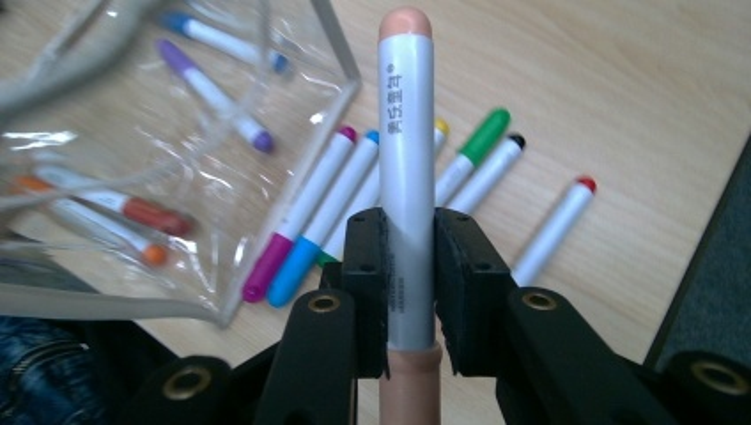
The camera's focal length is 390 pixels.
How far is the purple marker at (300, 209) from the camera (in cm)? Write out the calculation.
True span ≈ 13.2 cm
Edge pixels: (248, 299), (348, 128)
Span in the image = sqrt((348 - 248)^2 + (299 - 128)^2) = 198 px
Depth = focal length * true span / span in the image = 390 * 13.2 / 198 = 26.0 cm
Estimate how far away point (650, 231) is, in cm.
25.1
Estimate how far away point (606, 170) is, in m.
0.263
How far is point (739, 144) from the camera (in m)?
0.260
